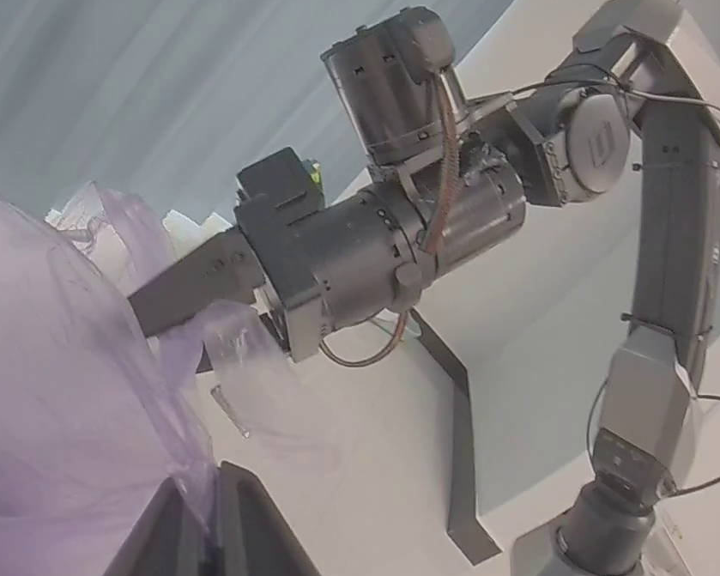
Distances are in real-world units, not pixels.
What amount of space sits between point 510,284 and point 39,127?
6.410 ft

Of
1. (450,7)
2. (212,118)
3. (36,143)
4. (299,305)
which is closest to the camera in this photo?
(299,305)

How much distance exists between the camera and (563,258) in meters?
2.012

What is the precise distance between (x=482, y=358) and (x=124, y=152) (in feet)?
6.133

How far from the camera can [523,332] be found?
211.1 centimetres

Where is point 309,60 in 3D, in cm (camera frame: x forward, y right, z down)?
(95.3, -9.2, -51.7)

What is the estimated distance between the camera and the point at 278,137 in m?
1.166

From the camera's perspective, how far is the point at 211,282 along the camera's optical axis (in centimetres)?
19.2

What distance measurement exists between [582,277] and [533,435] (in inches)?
36.99

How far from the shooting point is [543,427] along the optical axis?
132.7cm

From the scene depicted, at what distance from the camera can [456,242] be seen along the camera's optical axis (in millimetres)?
242

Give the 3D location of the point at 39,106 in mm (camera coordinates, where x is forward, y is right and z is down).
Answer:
(504, -456, -271)

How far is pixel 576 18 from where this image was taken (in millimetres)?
1717

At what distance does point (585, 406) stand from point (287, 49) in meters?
1.193

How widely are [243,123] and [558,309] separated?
1.598 metres

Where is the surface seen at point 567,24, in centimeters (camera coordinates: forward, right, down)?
(171.8, 94.2, -104.6)

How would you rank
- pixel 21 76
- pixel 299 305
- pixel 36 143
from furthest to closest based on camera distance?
pixel 36 143 > pixel 21 76 > pixel 299 305

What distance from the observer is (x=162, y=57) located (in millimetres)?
601

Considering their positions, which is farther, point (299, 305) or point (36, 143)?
point (36, 143)

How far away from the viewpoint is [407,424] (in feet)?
4.805

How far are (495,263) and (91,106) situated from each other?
1.833 m
